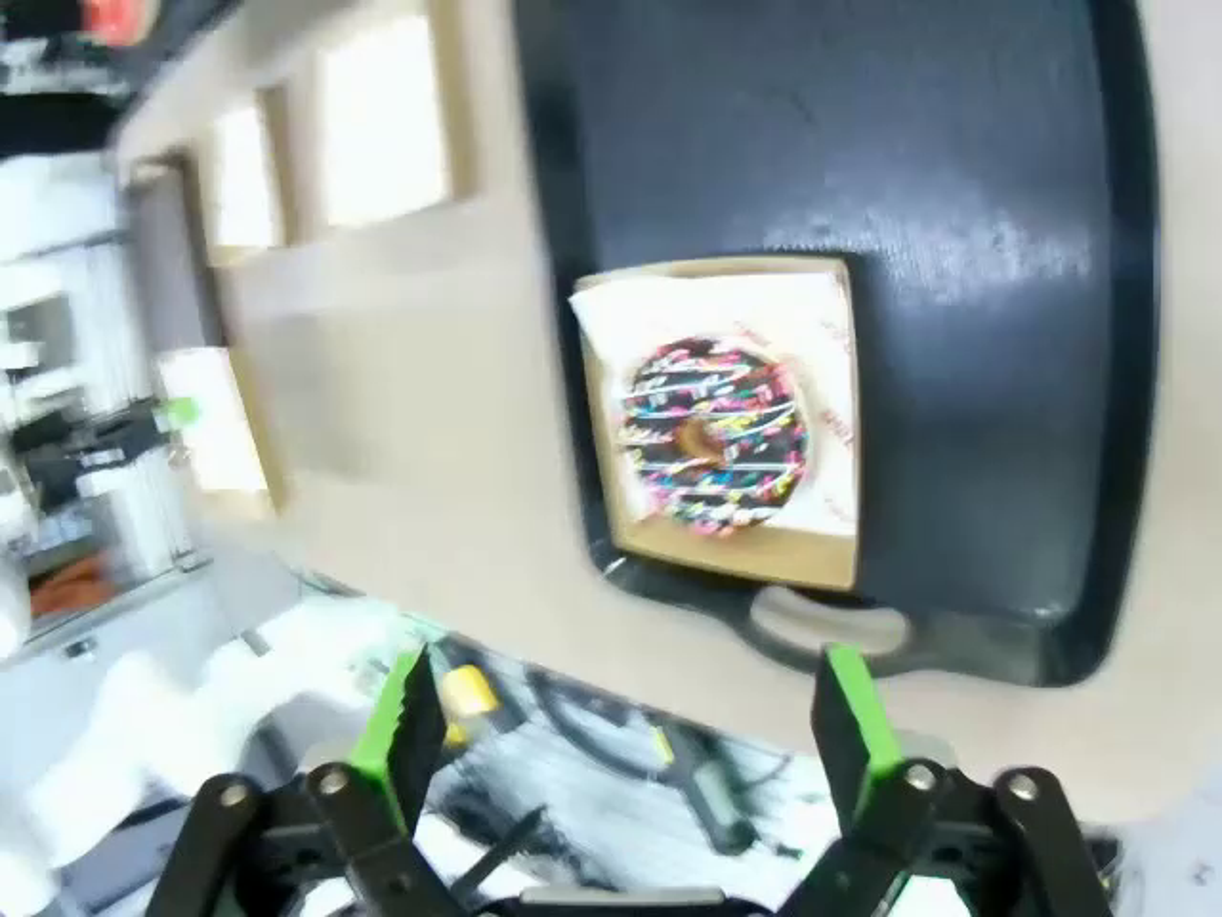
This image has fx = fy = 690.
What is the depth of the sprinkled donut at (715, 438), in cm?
31.5
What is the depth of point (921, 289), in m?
0.27
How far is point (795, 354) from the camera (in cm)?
28.2
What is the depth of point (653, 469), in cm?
33.1
